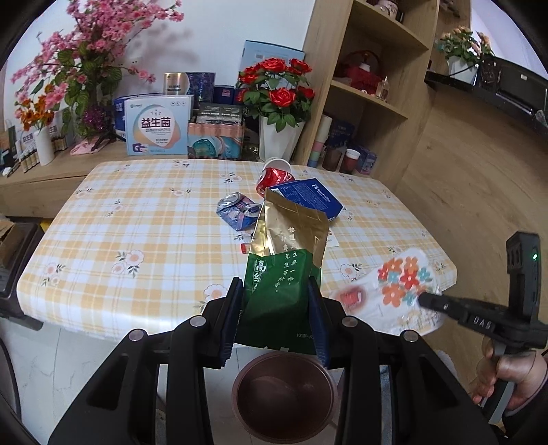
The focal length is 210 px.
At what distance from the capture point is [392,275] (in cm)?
23.0

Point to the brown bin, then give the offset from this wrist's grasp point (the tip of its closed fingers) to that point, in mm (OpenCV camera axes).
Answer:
(284, 394), offset (41, 516, 405)

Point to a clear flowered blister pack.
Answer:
(394, 291)

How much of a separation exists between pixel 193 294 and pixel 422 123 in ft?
3.540

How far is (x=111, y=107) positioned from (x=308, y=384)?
137.3cm

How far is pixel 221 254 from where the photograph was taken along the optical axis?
38.3cm

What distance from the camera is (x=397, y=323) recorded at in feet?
0.677

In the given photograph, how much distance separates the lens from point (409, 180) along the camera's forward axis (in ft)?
2.777

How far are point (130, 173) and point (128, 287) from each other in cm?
41.3

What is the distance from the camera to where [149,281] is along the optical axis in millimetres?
303

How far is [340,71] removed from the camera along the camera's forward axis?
29.55 inches

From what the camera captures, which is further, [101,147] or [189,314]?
[101,147]

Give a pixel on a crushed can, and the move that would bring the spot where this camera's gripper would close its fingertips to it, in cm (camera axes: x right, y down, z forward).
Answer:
[238, 212], offset (-7.4, -6.8, 33.0)

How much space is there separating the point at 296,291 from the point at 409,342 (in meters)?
0.065

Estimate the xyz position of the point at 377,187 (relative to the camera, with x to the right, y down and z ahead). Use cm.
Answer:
(45.7, -17.3, 82.3)

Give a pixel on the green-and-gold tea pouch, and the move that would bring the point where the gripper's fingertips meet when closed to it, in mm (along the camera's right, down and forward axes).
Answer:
[286, 260], offset (9, -15, -7)

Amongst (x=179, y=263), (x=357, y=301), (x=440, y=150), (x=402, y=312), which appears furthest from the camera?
(x=440, y=150)

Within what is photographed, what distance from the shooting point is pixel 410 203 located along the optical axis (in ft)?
2.775

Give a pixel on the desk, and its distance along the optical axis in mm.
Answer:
[137, 219], 399 mm

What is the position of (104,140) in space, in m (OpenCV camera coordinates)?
(-0.821, -0.426, 0.718)

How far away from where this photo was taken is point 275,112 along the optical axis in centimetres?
60.7
